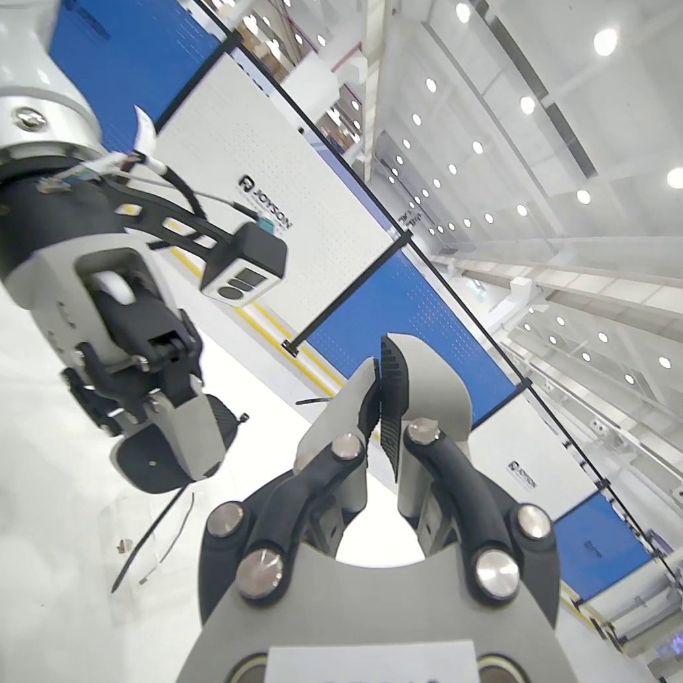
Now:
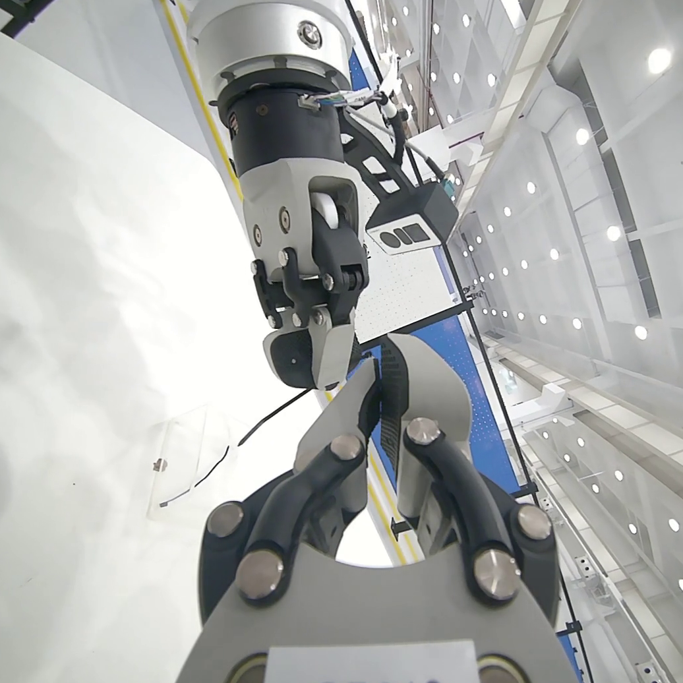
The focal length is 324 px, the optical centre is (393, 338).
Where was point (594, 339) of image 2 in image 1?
[543, 219]
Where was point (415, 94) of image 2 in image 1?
[275, 26]
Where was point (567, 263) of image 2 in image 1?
[493, 152]
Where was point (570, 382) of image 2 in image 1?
[533, 269]
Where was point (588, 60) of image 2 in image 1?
out of view
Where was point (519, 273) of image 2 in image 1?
[450, 180]
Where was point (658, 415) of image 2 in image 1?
[619, 268]
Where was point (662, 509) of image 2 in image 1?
[651, 352]
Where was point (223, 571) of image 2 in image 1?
on the gripper
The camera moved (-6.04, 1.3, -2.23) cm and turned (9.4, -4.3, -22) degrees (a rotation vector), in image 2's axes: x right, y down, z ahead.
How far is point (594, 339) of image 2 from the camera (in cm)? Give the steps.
Match in image 1: (543, 219)
Lens distortion: small
Without the rotation = (543, 219) rotated by (-9.4, 4.3, 22) degrees = (592, 340)
Parallax in x = 592 - 594 = -2 px, too small to triangulate
Estimated depth ≈ 521.1 cm
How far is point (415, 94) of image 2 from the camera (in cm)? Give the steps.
Match in image 1: (275, 26)
Lens distortion: too large to triangulate
Estimated depth ≈ 582.0 cm
